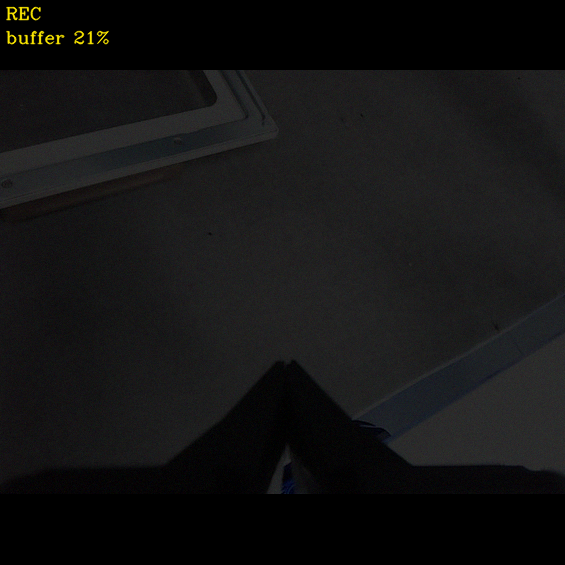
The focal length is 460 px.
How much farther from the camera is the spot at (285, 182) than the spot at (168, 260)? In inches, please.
Approximately 2.3 in.
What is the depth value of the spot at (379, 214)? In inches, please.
Approximately 17.2 in.
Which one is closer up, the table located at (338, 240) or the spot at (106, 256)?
The spot at (106, 256).
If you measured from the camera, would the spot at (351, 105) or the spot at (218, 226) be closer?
The spot at (218, 226).
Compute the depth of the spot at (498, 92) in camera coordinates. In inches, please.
Approximately 21.7 in.
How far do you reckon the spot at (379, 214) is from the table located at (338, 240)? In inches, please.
Approximately 2.1 in.
